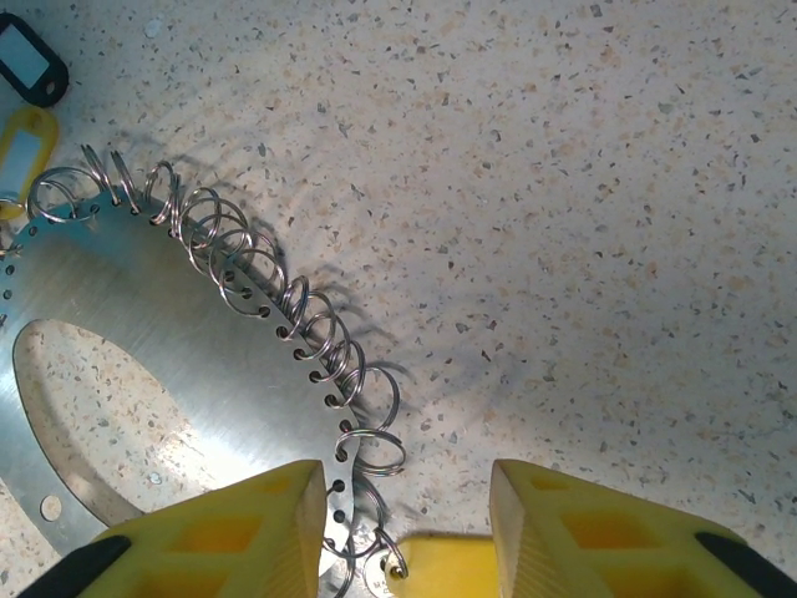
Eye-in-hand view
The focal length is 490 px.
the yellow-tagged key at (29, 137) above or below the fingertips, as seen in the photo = Above
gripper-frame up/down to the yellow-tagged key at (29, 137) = Up by 4.6 centimetres
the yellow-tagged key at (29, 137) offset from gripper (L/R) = Left by 15.4 centimetres
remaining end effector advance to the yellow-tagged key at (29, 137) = 13.9 centimetres
